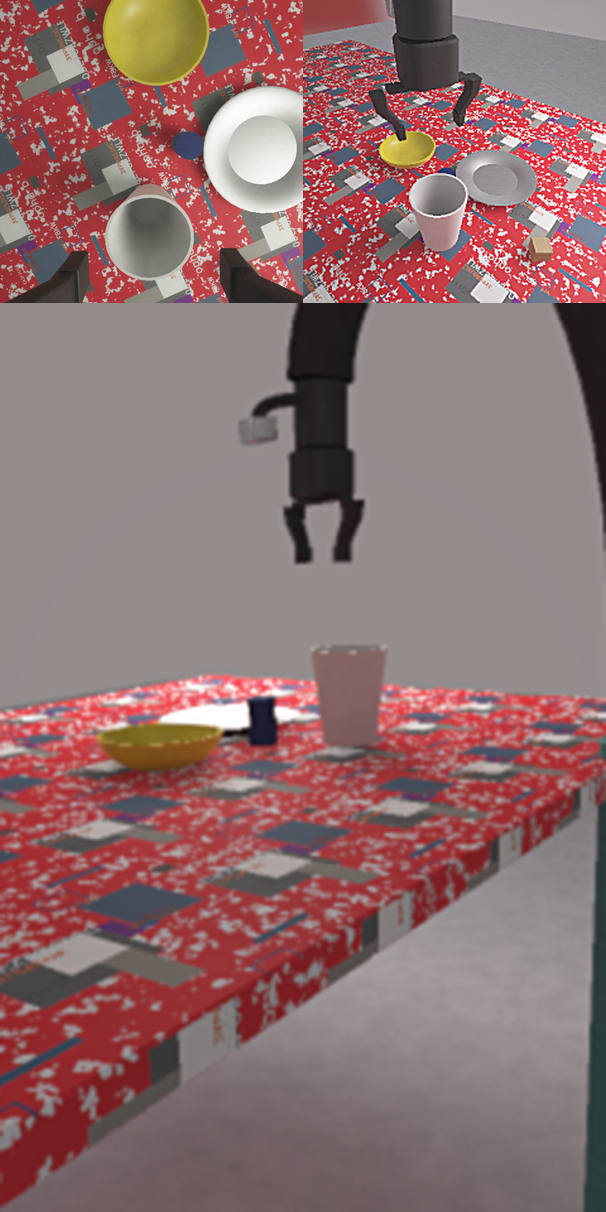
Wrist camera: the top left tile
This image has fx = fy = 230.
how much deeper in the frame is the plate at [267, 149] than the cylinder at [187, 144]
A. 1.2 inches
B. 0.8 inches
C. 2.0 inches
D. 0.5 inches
C.
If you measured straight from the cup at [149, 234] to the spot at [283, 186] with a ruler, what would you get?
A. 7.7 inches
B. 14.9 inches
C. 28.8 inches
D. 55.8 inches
A.
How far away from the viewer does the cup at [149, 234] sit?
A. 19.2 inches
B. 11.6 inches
B.
